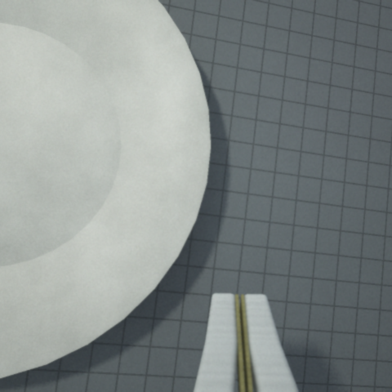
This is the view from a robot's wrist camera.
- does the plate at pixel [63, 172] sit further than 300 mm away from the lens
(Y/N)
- N
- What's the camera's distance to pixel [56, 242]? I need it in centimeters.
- around 16.7 cm
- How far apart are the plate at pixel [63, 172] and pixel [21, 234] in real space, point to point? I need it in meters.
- around 0.043 m
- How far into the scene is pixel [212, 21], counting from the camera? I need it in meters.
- around 0.188 m
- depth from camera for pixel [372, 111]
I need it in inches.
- around 7.6 in
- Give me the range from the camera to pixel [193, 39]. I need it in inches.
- around 7.3 in
